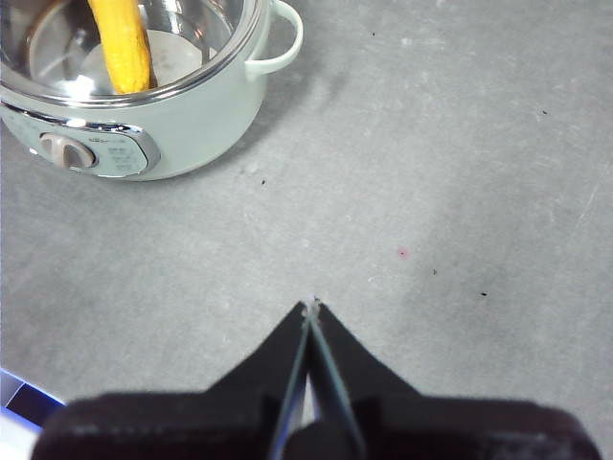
**Question:** I want to know how far the spot at pixel (424, 171) is from the camera. Reply in plain English.
**Answer:** The spot at pixel (424, 171) appears at a camera distance of 47.2 cm.

**Question:** depth from camera for the pot at (191, 125)
Reply in plain English.
**Answer:** In camera coordinates, the pot at (191, 125) has a depth of 35.1 cm.

**Question:** Locate the corn with one point.
**Answer:** (119, 43)

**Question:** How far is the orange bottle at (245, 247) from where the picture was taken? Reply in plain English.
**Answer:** I'd need a view that shows the orange bottle, and this one doesn't.

**Question:** Please give distance of the spot at pixel (193, 348) from the spot at pixel (197, 195). Reply in plain English.
**Answer:** As the crow flies, the spot at pixel (193, 348) to the spot at pixel (197, 195) is 14.7 cm.

